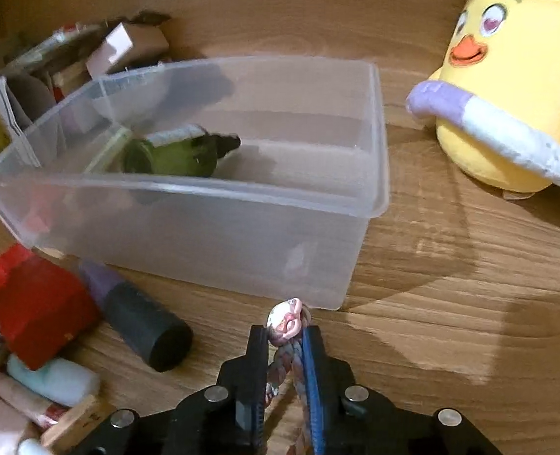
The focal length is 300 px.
Which one is closer to the lens, pixel (156, 198) or pixel (419, 295), in this image?
pixel (156, 198)
How far from the camera would you say pixel (266, 104) is in millimeters? Leave out the unit.
234
Of pixel (500, 254) and pixel (44, 282), which one is farther from the camera?
pixel (500, 254)
What's the camera's distance to pixel (397, 333) in millimeters? Leave out the unit.
133
How long would a straight line from pixel (419, 295) to pixel (156, 198) be in millimeters? Leave out the unit.
135
Estimate, in the real 3D scene, the distance from pixel (500, 254) to pixel (44, 282). (Unit: millimeters) Leave out the unit.
283
What depth would a depth sensor at the camera report for pixel (458, 284) in millimeters? Leave out the unit.
148
